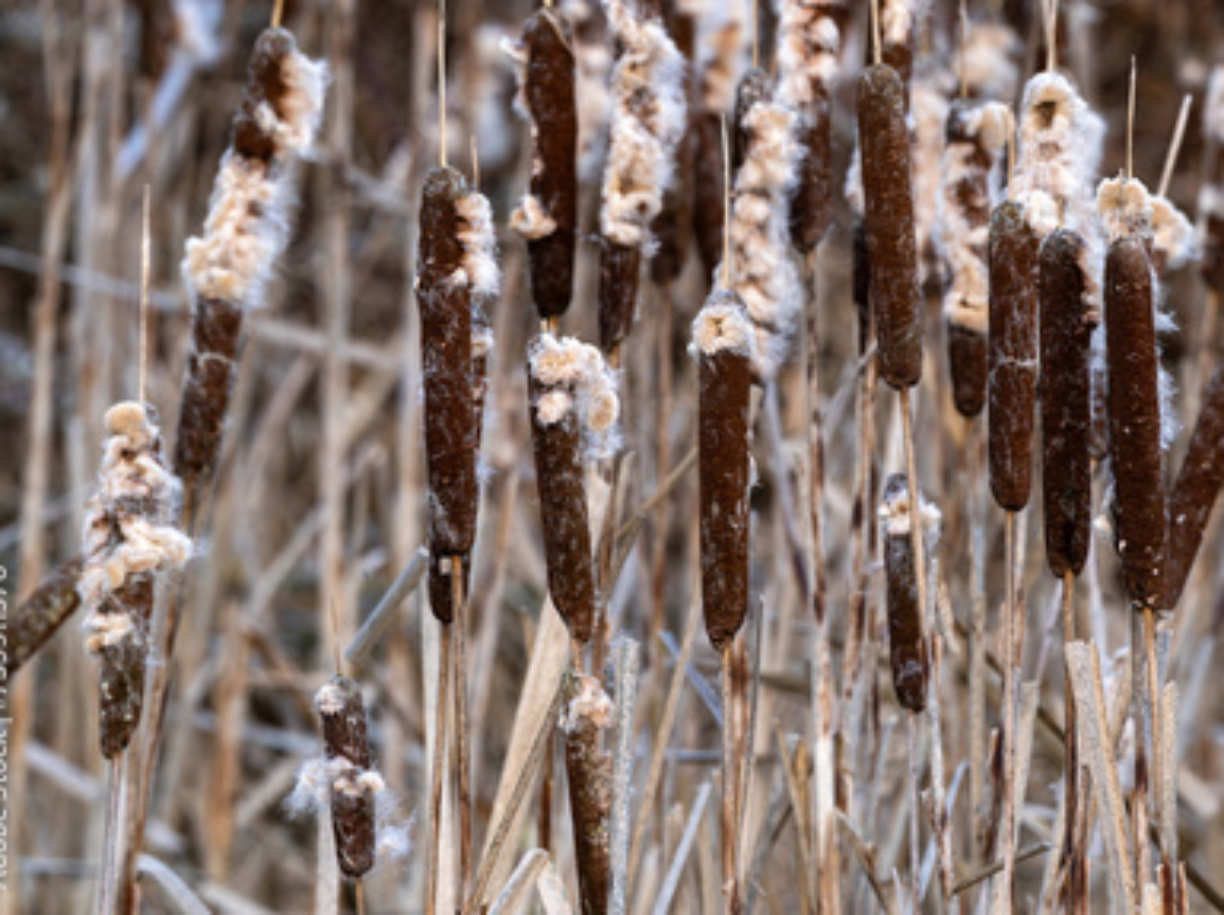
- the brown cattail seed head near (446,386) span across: 2.0cm
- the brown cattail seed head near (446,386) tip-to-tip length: 16.5cm
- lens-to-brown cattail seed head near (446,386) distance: 91.2cm
